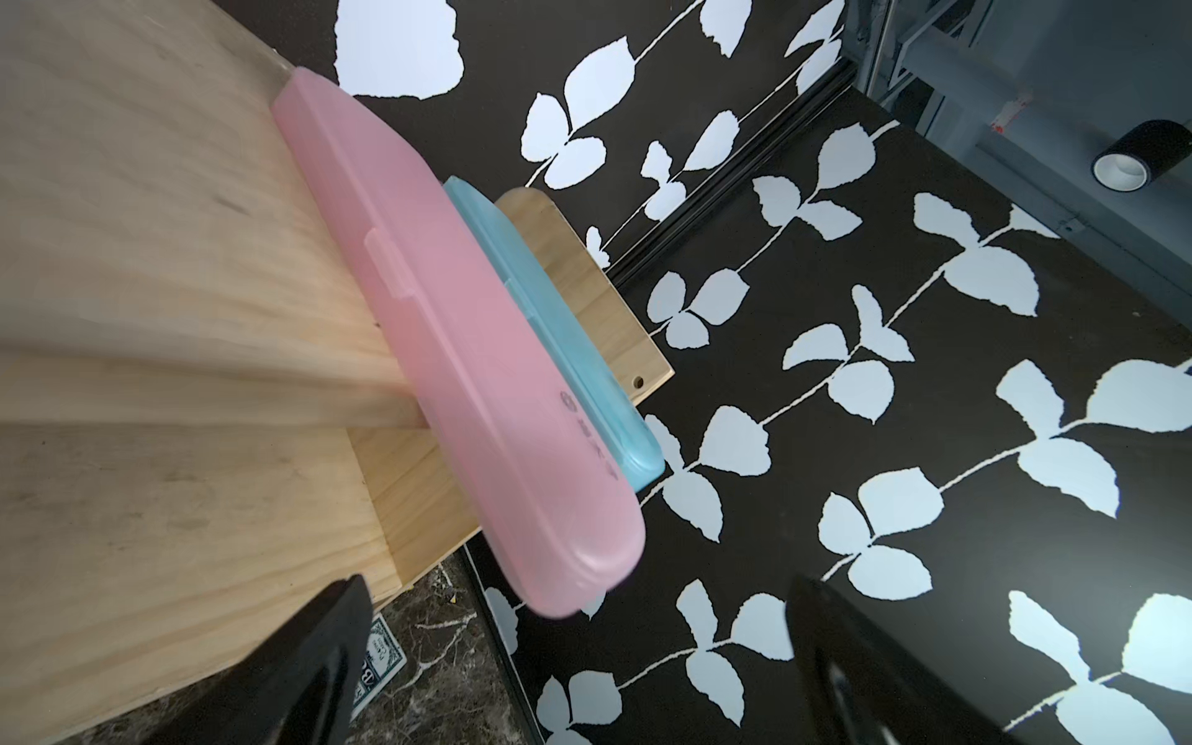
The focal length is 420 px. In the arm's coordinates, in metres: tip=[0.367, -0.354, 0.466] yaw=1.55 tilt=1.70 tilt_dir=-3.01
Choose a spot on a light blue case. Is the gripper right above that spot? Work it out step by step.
Light blue case: at (631, 443)
Going straight down, the gripper lands at: (540, 633)
Gap right in the image: about 0.030 m
Gap up in the image: about 0.115 m
Image right, in the arm's axes = (cos(yaw), sin(yaw)) = (cos(1.55), sin(1.55)) = (0.021, 1.000)
Image up, in the arm's axes = (-sin(yaw), cos(yaw)) = (-1.000, 0.021)
Move = gap right * image right + gap up * image up = 0.030 * (0.021, 1.000) + 0.115 * (-1.000, 0.021) = (-0.114, 0.032) m
Target = tip + move = (0.367, -0.354) + (-0.114, 0.032) = (0.253, -0.322) m
Distance to move = sqrt((-0.114)^2 + 0.032^2) = 0.118 m
Lined up (within 0.02 m)? 0.118 >= 0.02, so no
